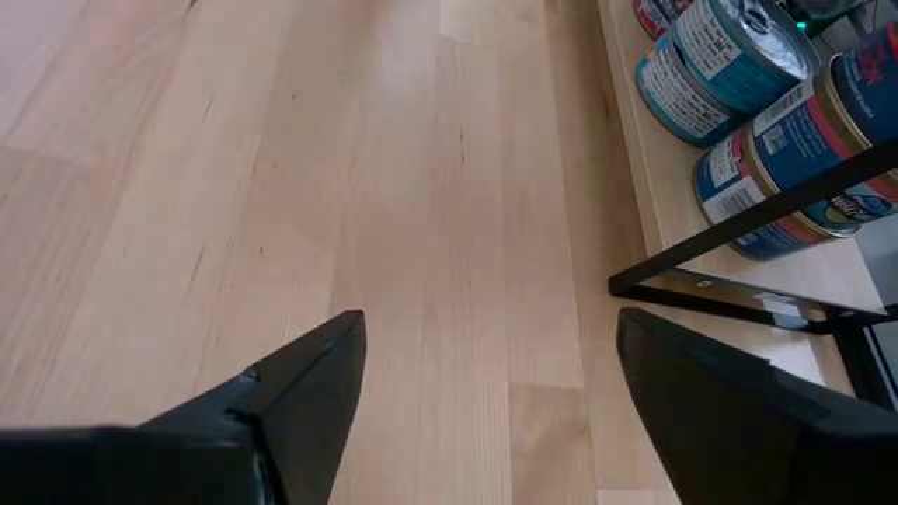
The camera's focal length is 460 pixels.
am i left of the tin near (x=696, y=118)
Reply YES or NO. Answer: YES.
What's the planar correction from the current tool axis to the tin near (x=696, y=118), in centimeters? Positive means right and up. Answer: (14.2, 3.4)
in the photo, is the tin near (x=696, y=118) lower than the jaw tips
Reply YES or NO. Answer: NO.
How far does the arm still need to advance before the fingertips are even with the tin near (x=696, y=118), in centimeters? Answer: 19.6
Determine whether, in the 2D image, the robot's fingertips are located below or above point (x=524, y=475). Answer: Above.
